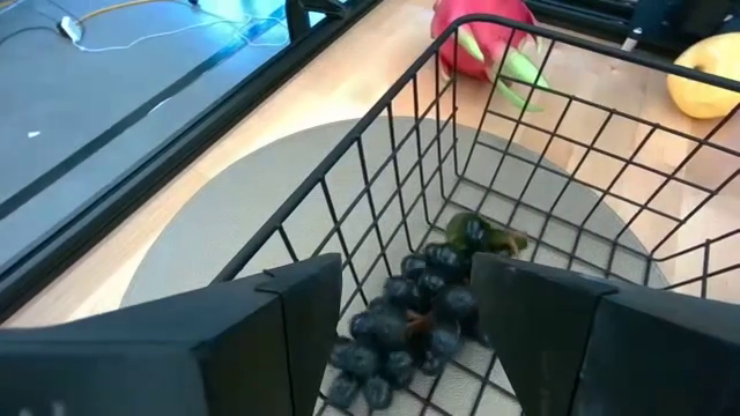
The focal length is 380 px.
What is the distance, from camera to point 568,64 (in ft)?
1.581

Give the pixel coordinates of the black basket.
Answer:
[382, 173]

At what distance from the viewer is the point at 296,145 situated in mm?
368

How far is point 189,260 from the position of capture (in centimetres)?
28.5

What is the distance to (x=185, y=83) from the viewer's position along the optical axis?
1.668 m

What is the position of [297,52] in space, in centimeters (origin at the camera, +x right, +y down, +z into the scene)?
(-9.1, -19.2, 45.1)

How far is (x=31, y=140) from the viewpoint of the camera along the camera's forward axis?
55.95 inches

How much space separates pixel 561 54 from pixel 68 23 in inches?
96.18

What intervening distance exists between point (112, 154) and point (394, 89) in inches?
60.98

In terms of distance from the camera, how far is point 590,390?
6.4cm

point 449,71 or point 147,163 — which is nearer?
point 147,163

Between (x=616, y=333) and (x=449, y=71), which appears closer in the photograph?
(x=616, y=333)

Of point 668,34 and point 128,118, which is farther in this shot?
point 128,118

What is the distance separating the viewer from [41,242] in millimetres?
271

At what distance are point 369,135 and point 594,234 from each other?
221mm

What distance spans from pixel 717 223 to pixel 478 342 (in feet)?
0.837

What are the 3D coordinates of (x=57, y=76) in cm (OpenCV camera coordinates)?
(-142.2, -60.5, 166.6)

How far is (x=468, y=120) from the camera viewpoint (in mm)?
401
